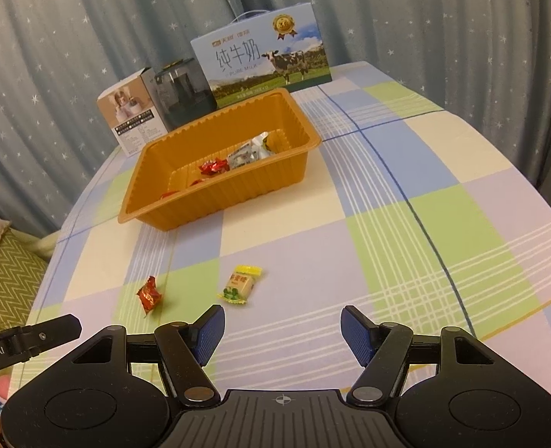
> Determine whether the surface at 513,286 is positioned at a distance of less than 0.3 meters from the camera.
Yes
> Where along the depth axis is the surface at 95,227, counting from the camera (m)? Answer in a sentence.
Seen from the camera, the surface at 95,227 lies at a depth of 0.478 meters.
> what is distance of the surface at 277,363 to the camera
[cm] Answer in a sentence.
In this image, the depth of the surface at 277,363 is roughly 21.6 centimeters.
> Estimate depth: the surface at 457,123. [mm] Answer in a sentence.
The distance between the lens and the surface at 457,123 is 368 millimeters.
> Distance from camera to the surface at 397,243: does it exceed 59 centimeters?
No
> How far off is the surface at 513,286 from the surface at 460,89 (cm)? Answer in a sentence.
The surface at 460,89 and the surface at 513,286 are 103.3 centimeters apart.
